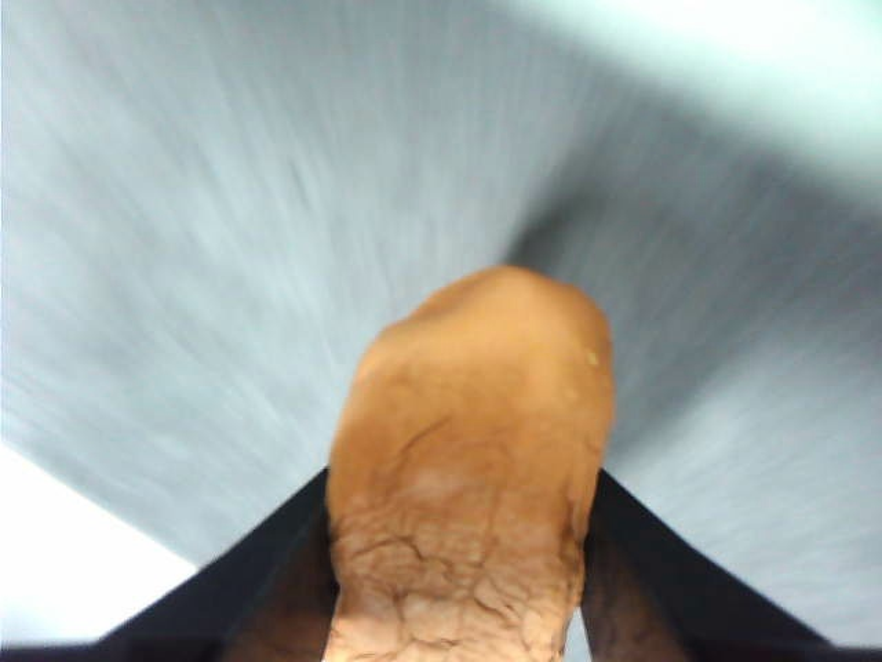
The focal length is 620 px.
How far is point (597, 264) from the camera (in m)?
0.154
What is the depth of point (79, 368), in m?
0.212
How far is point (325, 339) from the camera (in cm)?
18.2
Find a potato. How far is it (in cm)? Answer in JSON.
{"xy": [469, 468], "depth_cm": 9.0}
